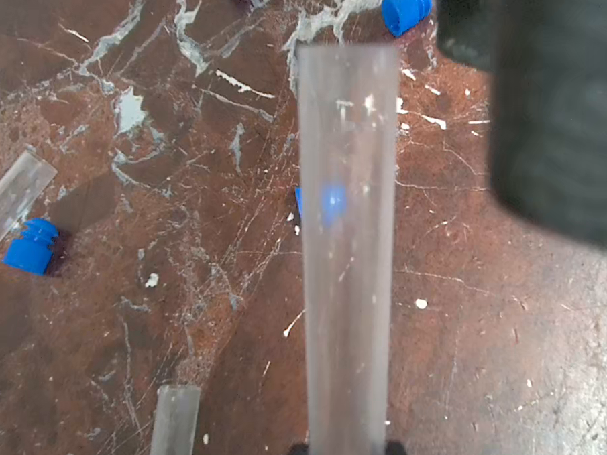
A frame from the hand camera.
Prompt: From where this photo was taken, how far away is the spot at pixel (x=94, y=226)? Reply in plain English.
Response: The spot at pixel (x=94, y=226) is at a depth of 21.2 centimetres.

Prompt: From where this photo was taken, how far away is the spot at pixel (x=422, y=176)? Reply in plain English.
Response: The spot at pixel (x=422, y=176) is at a depth of 19.0 centimetres.

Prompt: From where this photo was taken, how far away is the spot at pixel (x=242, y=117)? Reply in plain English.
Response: The spot at pixel (x=242, y=117) is at a depth of 21.1 centimetres.

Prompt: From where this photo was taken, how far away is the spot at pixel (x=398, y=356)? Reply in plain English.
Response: The spot at pixel (x=398, y=356) is at a depth of 17.7 centimetres.

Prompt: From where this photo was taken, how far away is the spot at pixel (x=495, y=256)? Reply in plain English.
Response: The spot at pixel (x=495, y=256) is at a depth of 17.7 centimetres.

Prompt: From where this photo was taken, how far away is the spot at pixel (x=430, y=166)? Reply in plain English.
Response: The spot at pixel (x=430, y=166) is at a depth of 19.0 centimetres.

